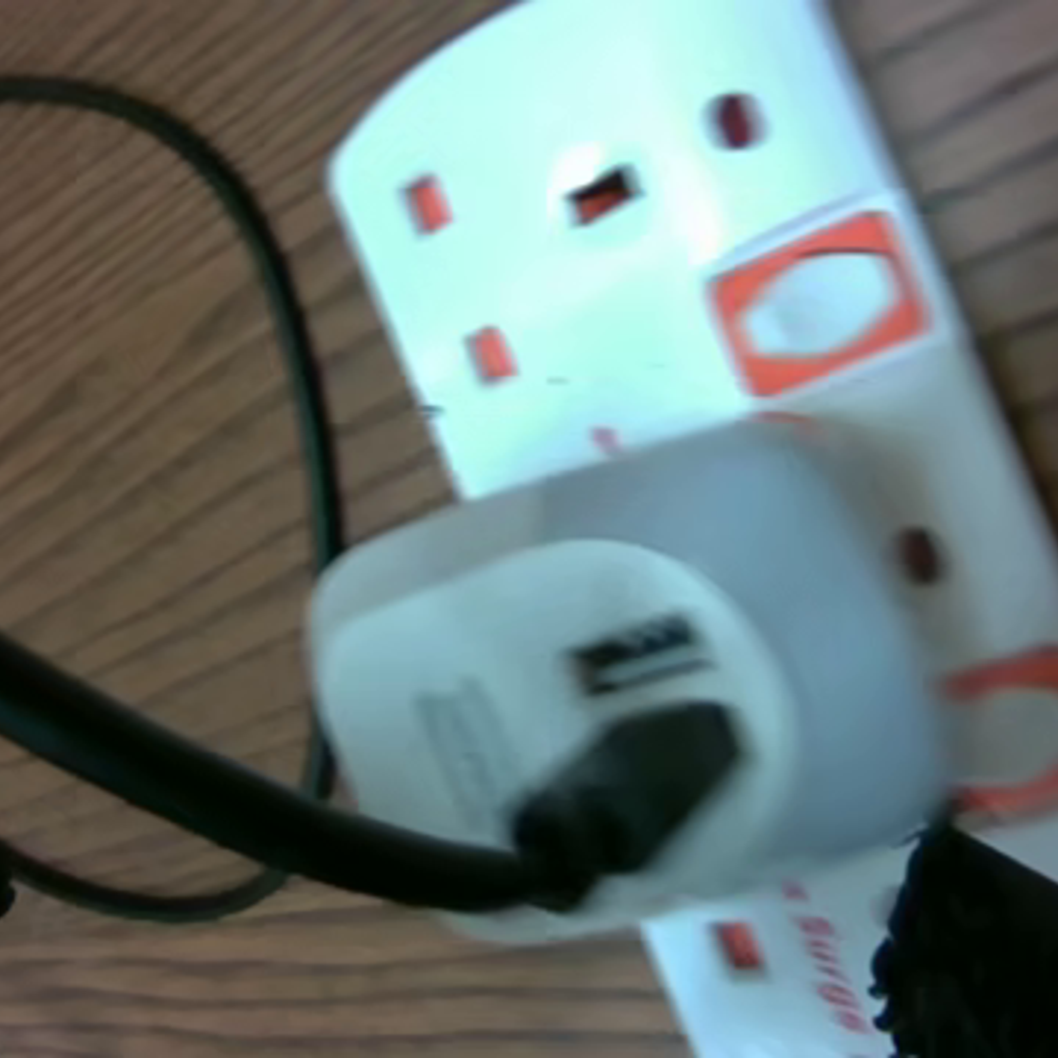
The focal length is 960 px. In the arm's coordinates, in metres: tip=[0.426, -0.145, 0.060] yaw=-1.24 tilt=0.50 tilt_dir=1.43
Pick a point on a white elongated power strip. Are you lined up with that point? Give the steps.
White elongated power strip: at (624, 204)
Where the gripper would land: (484, 827)
Offset right in the picture ≈ 0.004 m
Offset up in the picture ≈ 0.067 m
Picture right, in the arm's axes = (cos(yaw), sin(yaw)) = (cos(-1.24), sin(-1.24)) = (0.325, -0.946)
Picture up, in the arm's axes = (-sin(yaw), cos(yaw)) = (0.946, 0.325)
Move = offset right · picture right + offset up · picture up = 0.004 · (0.325, -0.946) + 0.067 · (0.946, 0.325) = (0.065, 0.018) m
Goal = tip + move = (0.426, -0.145) + (0.065, 0.018) = (0.491, -0.127) m
Length of the move = √(0.065² + 0.018²) = 0.067 m
Lined up (within 0.02 m)? 0.067 ≥ 0.02, so no
